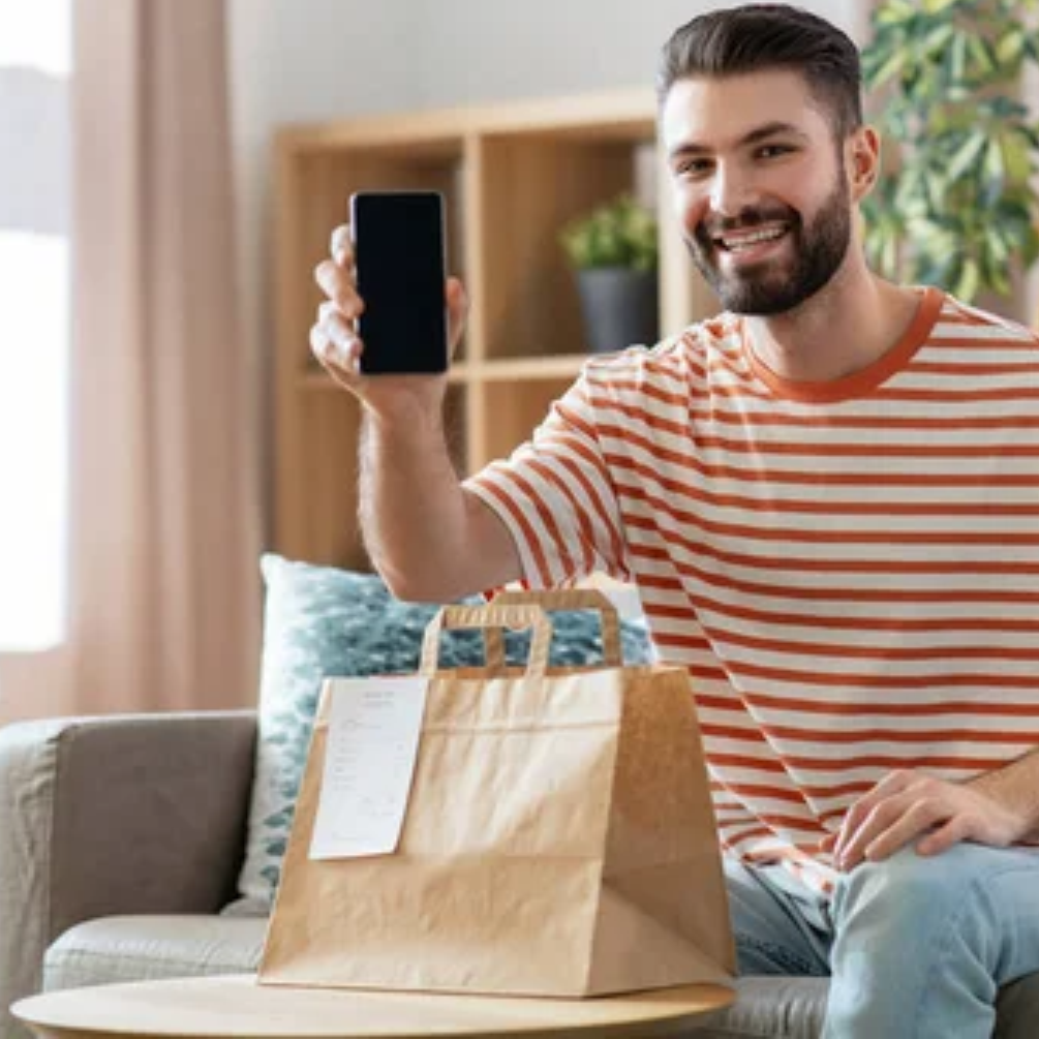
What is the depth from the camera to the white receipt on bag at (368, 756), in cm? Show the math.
Edge pixels: (374, 677), (361, 858)
Actual span parallel to the image plane ≈ 14.9 cm
Apparent span = √((374 - 361)² + (858 - 677)²) = 181 px
Focal length ≈ 4370 px
Distance = focal length × actual span / apparent span = 4370 × 14.9 / 181 = 359.7 cm
